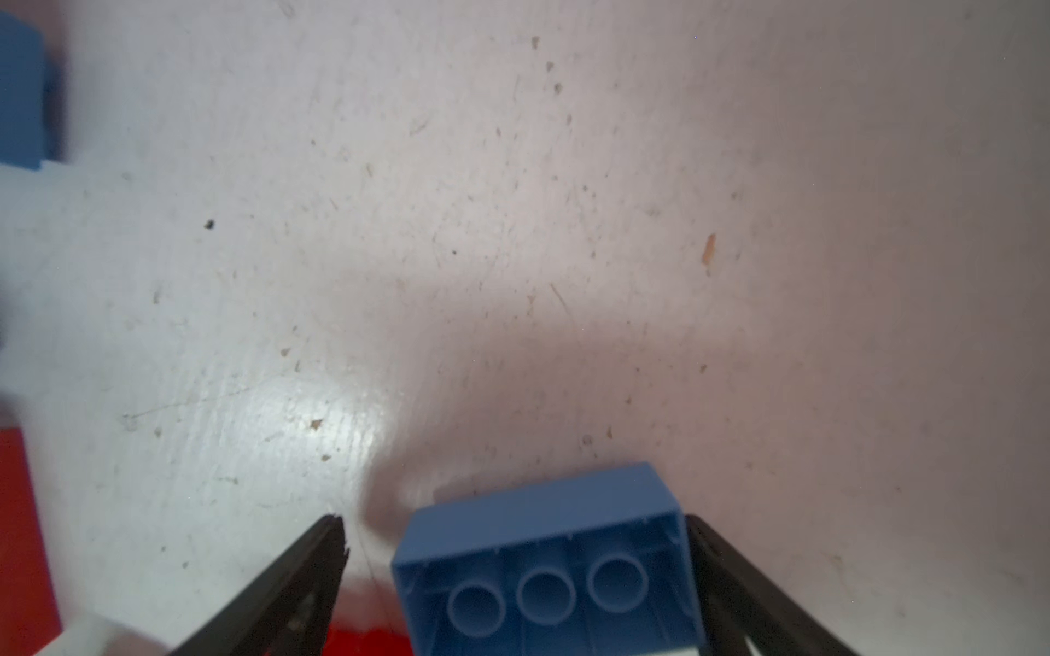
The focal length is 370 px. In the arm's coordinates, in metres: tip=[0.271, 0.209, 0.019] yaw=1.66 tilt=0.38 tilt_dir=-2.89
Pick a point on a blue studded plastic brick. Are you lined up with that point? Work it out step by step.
Blue studded plastic brick: pixel (552, 568)
Spot straight below the gripper: (500, 535)
Offset right in the image ≈ 0.012 m
Offset up in the image ≈ 0.003 m
Image right, in the arm's axes = (cos(yaw), sin(yaw)) = (cos(1.66), sin(1.66)) = (-0.089, 0.996)
Image up, in the arm's axes = (-sin(yaw), cos(yaw)) = (-0.996, -0.089)
Move = offset right × image right + offset up × image up = 0.012 × (-0.089, 0.996) + 0.003 × (-0.996, -0.089) = (-0.004, 0.012) m
Goal = tip + move = (0.271, 0.209) + (-0.004, 0.012) = (0.267, 0.221) m
Length of the move = √((-0.004)² + 0.012²) = 0.013 m
Lined up (within 0.02 m)? 0.013 < 0.02, so yes
